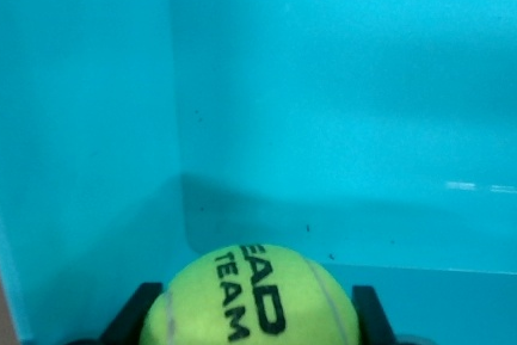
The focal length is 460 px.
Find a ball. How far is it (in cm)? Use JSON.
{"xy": [248, 339], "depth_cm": 10.9}
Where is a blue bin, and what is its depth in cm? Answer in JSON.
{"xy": [381, 63], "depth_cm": 18.8}
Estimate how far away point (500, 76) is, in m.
0.187
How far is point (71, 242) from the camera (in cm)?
13.0
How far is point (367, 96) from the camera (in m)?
0.194
